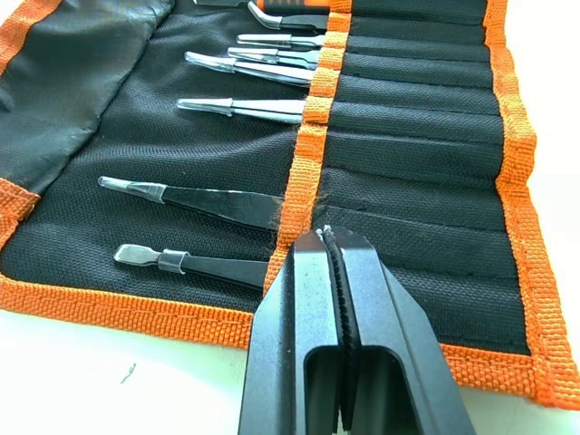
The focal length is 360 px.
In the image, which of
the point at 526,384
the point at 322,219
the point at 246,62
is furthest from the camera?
the point at 246,62

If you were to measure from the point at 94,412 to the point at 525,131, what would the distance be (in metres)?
0.158

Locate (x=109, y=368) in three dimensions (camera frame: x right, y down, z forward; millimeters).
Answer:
(-51, 43, 97)

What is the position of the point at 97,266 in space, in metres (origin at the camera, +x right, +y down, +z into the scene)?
(-0.060, 0.016, 0.109)

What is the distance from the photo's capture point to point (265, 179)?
0.123 metres

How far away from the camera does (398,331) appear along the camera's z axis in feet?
0.198

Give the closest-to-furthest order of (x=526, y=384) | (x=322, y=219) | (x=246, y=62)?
1. (x=526, y=384)
2. (x=322, y=219)
3. (x=246, y=62)

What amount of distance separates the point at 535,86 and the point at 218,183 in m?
0.133

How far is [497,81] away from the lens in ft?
0.461

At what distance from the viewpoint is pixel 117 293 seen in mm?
103

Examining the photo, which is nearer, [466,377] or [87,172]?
[466,377]

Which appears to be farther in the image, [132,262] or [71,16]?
[71,16]

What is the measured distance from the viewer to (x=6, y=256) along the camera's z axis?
0.109 meters

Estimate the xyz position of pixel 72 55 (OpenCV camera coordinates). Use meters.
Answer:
(-0.102, -0.074, 0.161)

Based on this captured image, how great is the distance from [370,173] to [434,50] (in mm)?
73

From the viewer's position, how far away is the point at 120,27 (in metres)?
0.166

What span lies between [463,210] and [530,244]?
0.071 ft

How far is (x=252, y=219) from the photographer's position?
113mm

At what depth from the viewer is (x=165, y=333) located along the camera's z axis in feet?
0.318

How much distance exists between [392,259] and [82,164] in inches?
4.57

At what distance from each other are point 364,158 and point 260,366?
86 mm

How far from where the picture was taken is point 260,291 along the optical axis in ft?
0.344
